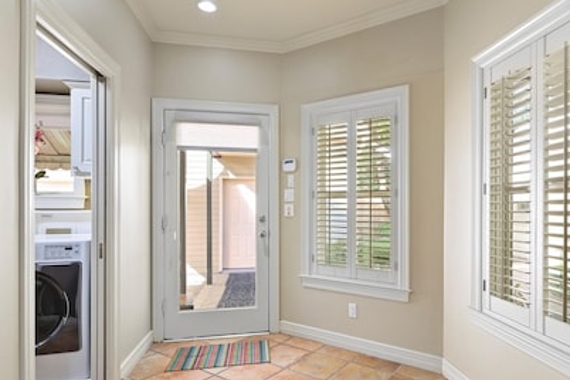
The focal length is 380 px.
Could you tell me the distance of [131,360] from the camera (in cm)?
295

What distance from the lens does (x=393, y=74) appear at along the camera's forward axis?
114 inches

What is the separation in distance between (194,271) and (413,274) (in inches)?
75.2

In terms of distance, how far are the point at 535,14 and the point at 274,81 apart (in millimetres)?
2291

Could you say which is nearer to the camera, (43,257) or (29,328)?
(29,328)

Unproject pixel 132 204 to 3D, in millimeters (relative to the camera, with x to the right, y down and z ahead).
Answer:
(-1104, 113, 3011)

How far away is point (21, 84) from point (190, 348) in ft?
7.87

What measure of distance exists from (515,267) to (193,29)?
121 inches

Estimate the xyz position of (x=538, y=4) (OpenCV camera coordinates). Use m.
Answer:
(1.24, -0.90, 1.72)

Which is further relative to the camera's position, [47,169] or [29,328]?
[47,169]

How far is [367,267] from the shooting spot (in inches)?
119

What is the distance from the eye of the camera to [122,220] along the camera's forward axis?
2.81 m

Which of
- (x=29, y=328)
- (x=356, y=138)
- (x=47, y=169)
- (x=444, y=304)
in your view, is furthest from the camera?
(x=47, y=169)

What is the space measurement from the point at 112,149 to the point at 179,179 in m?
0.92

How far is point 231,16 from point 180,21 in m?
0.45

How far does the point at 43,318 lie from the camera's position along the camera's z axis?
263 cm

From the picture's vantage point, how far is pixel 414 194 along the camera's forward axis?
2763 mm

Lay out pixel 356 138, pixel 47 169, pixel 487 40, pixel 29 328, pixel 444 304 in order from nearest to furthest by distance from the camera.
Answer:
pixel 29 328 < pixel 487 40 < pixel 444 304 < pixel 356 138 < pixel 47 169

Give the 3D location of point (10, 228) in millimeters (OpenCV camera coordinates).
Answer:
(-1042, 153, 1630)

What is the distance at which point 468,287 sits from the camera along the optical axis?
90.0 inches

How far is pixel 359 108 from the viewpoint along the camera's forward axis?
3072mm

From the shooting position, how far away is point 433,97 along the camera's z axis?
106 inches

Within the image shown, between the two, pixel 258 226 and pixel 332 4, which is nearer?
pixel 332 4
